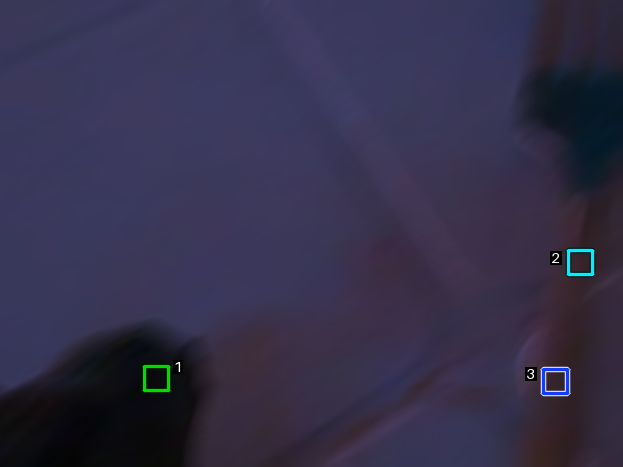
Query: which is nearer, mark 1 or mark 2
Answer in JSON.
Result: {"value": "mark 1"}
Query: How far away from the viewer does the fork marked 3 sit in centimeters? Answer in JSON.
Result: {"value_cm": 10.4}
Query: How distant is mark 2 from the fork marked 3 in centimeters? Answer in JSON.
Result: {"value_cm": 1.9}
